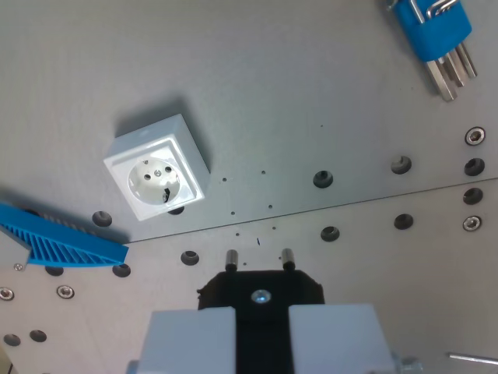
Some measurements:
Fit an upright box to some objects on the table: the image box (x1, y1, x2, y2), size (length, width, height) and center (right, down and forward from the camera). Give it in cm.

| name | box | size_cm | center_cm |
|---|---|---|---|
| thin metal rod | [444, 50, 466, 87] | [3.2, 1.2, 1.9] | [16.4, -9.6, 37.4] |
| white power socket | [104, 115, 210, 221] | [6.4, 6.2, 5.2] | [-7.4, -2.0, 39.3] |

